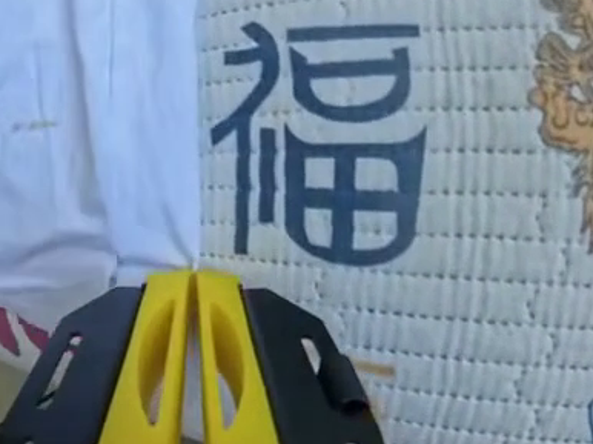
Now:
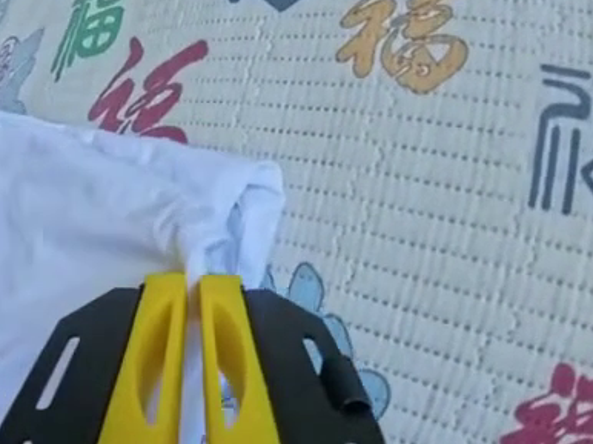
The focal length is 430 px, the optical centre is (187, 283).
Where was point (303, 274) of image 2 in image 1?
out of view
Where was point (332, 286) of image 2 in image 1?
out of view
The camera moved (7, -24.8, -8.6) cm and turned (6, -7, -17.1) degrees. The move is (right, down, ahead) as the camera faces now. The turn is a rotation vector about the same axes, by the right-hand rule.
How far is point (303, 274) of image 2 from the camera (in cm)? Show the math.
Same point in image 1: out of view, so can't triangulate
Estimated depth: about 20.8 cm
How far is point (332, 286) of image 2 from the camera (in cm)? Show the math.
Same point in image 1: out of view, so can't triangulate
Estimated depth: about 19.9 cm
